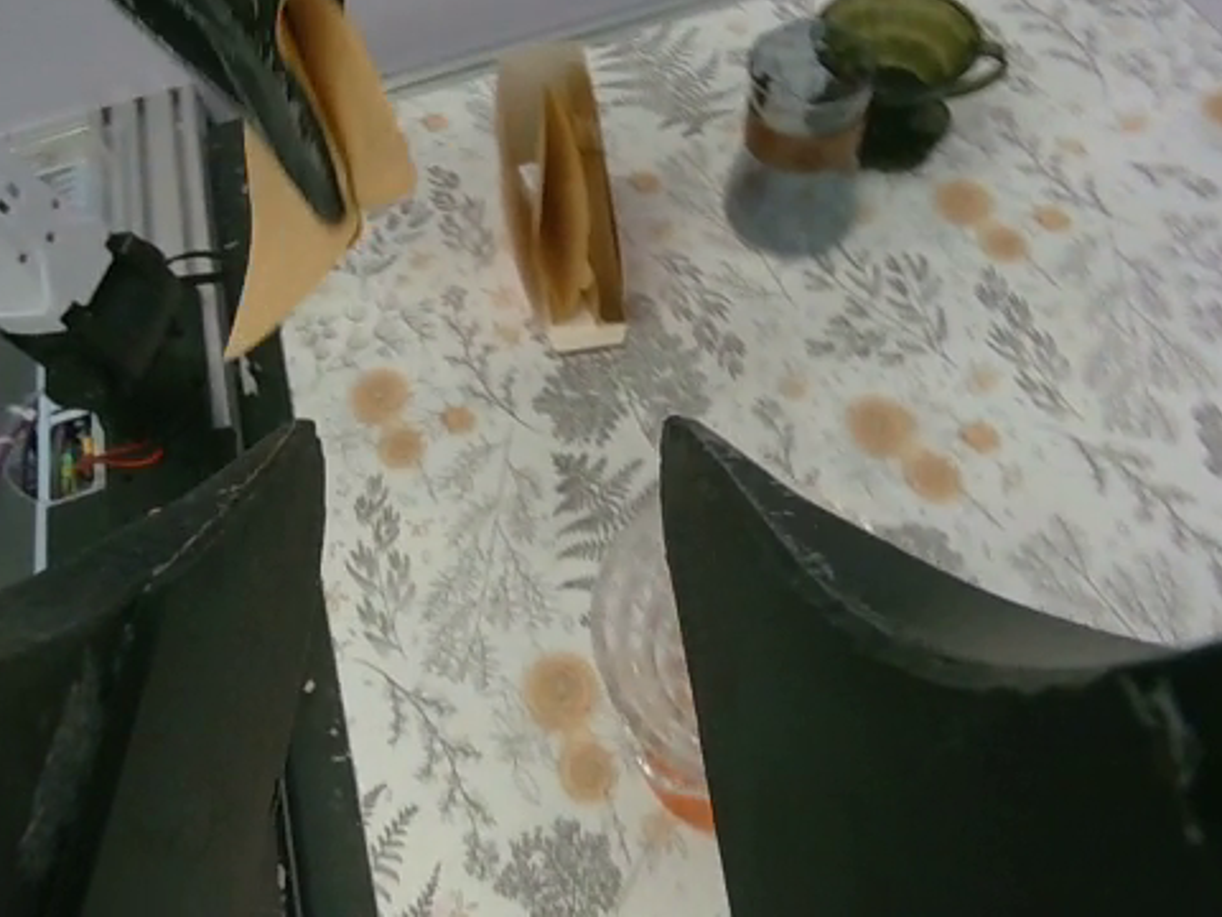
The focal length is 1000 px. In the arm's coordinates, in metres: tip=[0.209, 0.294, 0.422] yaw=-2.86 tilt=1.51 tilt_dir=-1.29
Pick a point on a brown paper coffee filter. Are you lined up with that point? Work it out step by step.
Brown paper coffee filter: at (299, 248)
Spot straight below the gripper: (604, 865)
Error right in the picture ≈ -0.048 m
Error up in the picture ≈ 0.075 m
Picture right, in the arm's axes = (cos(yaw), sin(yaw)) = (cos(-2.86), sin(-2.86)) = (-0.961, -0.278)
Picture up, in the arm's axes = (-sin(yaw), cos(yaw)) = (0.278, -0.961)
Move = error right × picture right + error up × picture up = -0.048 × (-0.961, -0.278) + 0.075 × (0.278, -0.961) = (0.067, -0.059) m
New position = tip + move = (0.209, 0.294) + (0.067, -0.059) = (0.276, 0.235) m
Length of the move = √(0.067² + (-0.059)²) = 0.089 m
Lined up (within 0.02 m)? 0.089 ≥ 0.02, so no
